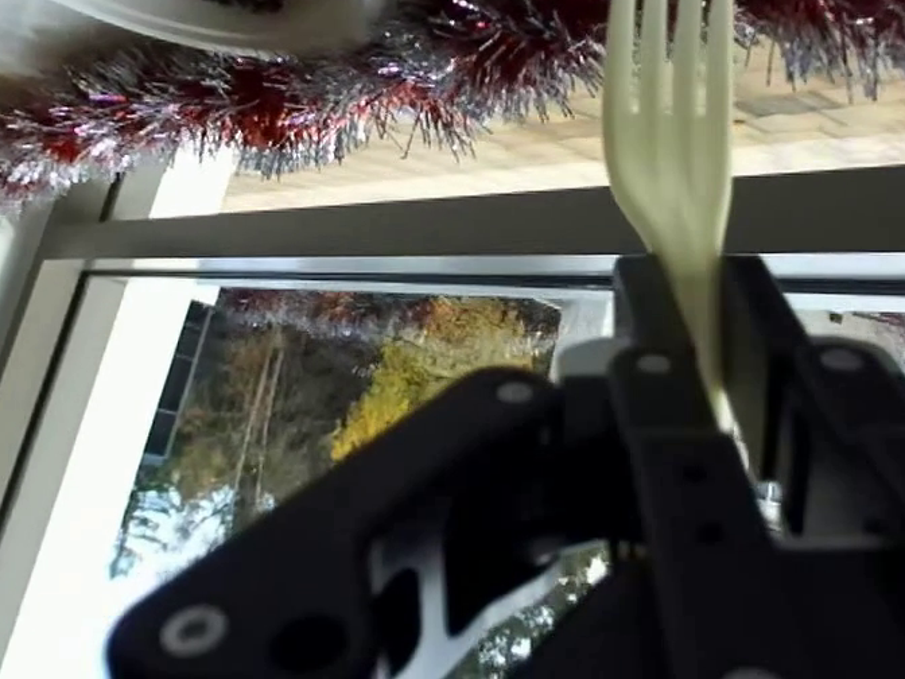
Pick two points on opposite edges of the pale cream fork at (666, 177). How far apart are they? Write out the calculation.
Actual size ≈ 2.1 cm
Opposite edges: (609, 177), (731, 177)
Size in pixels = 731 - 609 = 122 px
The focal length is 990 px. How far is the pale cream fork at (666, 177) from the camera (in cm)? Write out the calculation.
Distance from the camera = focal length × actual size / size in pixels = 990 × 2.1 / 122 = 17.0 cm
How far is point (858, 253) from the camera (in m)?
0.475
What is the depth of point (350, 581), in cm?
9.0
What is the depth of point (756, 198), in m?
0.518
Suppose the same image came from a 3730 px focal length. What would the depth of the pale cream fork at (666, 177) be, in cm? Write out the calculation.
Distance from the camera = focal length × actual size / size in pixels = 3730 × 2.1 / 122 = 64.2 cm
